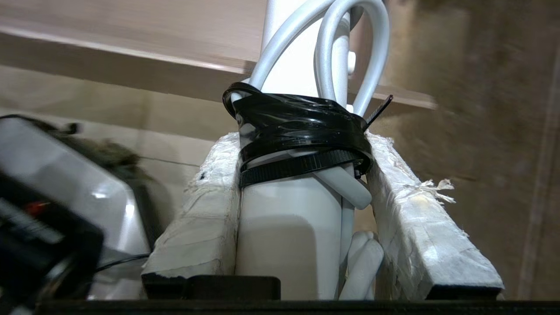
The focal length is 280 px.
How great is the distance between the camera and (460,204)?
0.36m

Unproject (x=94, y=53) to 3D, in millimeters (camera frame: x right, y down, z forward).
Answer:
(-208, -119, 308)

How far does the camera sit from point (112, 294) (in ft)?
1.64

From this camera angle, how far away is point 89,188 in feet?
1.62

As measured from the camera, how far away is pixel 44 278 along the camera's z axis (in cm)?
50.6

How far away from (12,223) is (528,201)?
761 millimetres

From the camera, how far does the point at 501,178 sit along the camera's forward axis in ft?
0.99

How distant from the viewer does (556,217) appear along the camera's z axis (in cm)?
24.2

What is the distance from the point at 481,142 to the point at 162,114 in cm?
69.8

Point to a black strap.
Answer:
[302, 120]

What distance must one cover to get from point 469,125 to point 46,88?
93.9cm

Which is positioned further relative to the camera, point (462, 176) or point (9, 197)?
point (9, 197)

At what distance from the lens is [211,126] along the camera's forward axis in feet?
2.45

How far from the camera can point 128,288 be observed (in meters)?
0.50

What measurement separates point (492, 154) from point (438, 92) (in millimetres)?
159

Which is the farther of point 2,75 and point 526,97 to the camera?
point 2,75

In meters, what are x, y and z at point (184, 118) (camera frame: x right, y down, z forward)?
(-0.257, -0.111, 0.743)

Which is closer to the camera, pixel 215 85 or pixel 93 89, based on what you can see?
pixel 215 85
